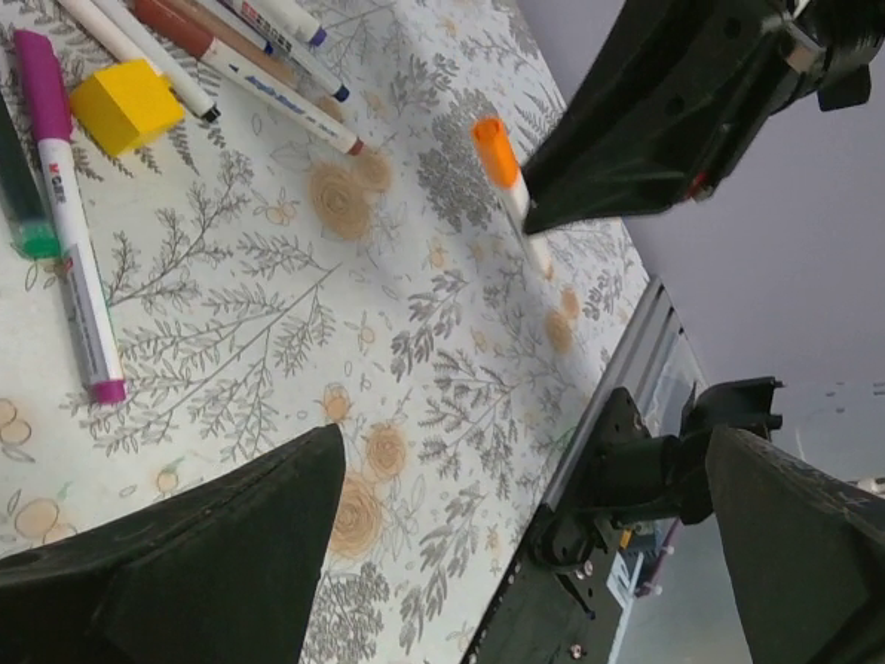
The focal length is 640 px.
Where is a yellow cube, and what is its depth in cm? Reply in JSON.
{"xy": [123, 104], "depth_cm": 24.3}
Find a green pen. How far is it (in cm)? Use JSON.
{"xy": [20, 189], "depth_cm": 22.3}
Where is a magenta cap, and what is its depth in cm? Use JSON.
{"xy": [36, 58], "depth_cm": 23.5}
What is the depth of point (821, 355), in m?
0.74
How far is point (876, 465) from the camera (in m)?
0.39
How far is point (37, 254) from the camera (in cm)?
22.5
